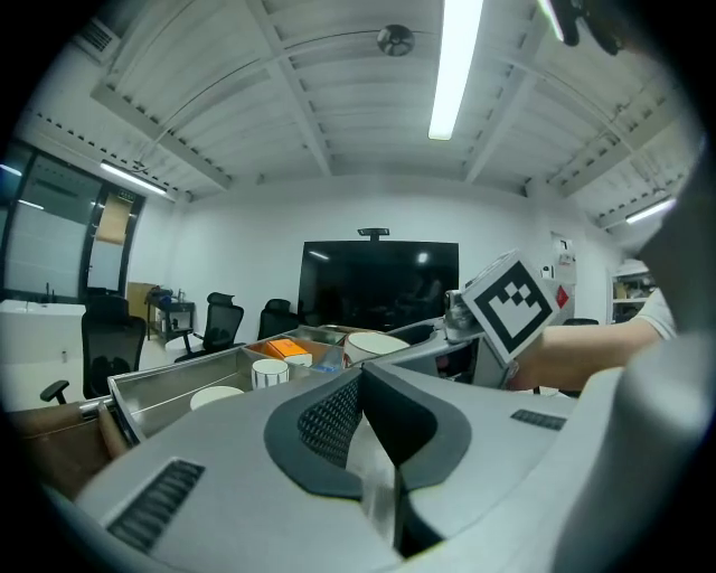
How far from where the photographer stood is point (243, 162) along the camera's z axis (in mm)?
1765

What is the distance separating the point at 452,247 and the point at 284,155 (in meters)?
2.182

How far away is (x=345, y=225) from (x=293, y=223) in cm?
64.7

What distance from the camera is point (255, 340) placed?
5.923ft

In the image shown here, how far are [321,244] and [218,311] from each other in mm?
1433

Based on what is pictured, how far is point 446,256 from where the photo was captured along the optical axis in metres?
1.106

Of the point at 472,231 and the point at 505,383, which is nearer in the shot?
the point at 505,383

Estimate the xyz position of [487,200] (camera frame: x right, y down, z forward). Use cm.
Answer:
(149.3, -98.9, 161.1)

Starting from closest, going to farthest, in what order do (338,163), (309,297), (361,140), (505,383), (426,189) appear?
1. (505,383)
2. (309,297)
3. (361,140)
4. (426,189)
5. (338,163)

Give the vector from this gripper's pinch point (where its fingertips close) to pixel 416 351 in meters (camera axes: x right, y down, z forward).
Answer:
(0.033, -0.003, 0.007)

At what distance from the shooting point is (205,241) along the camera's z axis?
6.838 ft

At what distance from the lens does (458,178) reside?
66.32 inches

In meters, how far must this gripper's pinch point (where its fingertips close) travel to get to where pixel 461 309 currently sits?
0.096

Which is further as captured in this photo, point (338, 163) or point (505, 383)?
point (338, 163)

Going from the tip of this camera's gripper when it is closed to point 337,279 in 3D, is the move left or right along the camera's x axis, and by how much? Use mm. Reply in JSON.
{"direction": "left", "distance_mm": 191}

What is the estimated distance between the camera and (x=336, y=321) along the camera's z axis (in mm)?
1261

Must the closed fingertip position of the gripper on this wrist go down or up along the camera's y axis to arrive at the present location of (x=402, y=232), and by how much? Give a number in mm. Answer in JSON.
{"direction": "up", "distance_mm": 604}

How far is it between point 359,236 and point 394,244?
2.168ft

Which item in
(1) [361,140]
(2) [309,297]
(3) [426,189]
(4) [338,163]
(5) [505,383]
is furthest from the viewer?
(4) [338,163]

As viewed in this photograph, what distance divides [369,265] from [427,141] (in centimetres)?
151.3

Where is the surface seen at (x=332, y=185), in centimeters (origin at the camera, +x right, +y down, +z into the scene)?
(-34.5, -121.0, 187.7)

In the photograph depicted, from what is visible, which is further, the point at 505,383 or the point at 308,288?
the point at 308,288

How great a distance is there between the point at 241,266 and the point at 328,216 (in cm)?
132.0

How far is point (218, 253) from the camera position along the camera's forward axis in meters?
2.015

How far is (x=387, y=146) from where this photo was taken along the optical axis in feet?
5.058

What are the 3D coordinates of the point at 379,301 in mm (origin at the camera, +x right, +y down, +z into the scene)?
(133, 124, 1194)

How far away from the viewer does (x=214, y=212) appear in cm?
212.2
